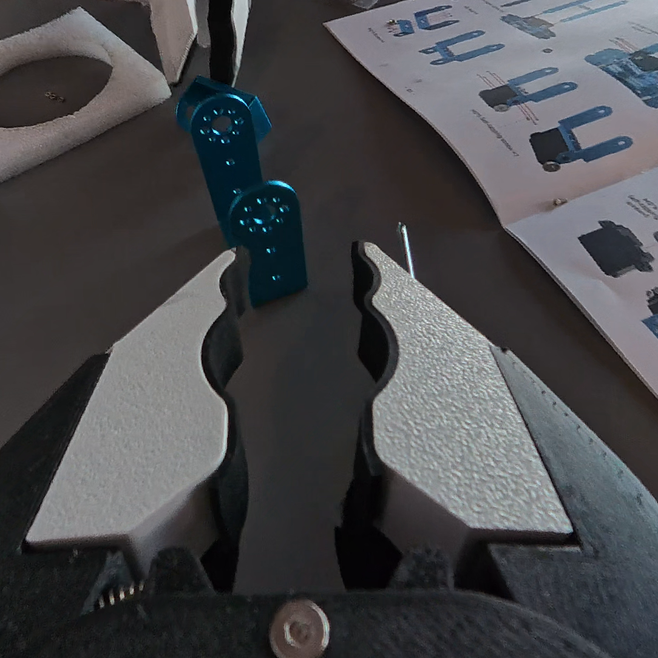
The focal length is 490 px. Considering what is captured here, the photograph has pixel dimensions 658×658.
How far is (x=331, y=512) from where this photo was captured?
165 mm

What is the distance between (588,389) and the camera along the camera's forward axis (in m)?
0.184

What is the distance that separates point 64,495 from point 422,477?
50 millimetres

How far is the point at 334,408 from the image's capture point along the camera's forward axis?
0.183 m

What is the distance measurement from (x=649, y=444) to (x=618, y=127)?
0.158 meters

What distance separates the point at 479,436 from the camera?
0.079 metres

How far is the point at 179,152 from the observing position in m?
0.257

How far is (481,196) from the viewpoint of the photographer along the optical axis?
0.768ft

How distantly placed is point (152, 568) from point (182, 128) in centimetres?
25.9

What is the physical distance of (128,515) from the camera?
66 millimetres

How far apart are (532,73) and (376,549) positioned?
0.254 m

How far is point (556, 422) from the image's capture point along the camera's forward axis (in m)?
0.082

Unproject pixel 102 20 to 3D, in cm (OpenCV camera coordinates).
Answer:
(-16.5, -22.4, 33.1)

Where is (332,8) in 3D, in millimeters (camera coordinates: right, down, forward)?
(2, -227, 329)

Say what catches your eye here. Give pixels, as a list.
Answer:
- small bracket (224,91)
